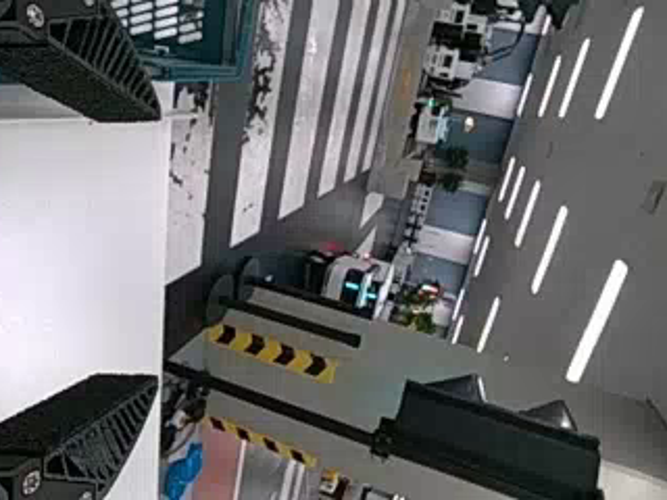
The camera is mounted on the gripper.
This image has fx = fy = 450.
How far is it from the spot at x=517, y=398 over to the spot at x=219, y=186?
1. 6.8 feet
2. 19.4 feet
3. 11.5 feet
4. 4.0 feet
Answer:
1
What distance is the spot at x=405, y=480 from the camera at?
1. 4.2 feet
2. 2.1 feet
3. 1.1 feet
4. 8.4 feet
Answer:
4
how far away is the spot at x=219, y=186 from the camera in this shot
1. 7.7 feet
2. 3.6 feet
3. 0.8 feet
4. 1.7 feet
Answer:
1
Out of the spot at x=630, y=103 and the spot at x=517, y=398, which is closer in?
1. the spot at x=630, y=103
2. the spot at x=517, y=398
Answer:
2
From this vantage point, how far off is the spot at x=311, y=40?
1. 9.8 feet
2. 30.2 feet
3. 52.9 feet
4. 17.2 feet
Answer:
1
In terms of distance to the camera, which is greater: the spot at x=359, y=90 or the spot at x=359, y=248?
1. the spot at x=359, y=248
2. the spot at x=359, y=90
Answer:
1
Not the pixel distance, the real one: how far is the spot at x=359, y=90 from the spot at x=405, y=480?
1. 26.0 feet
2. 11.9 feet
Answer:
2
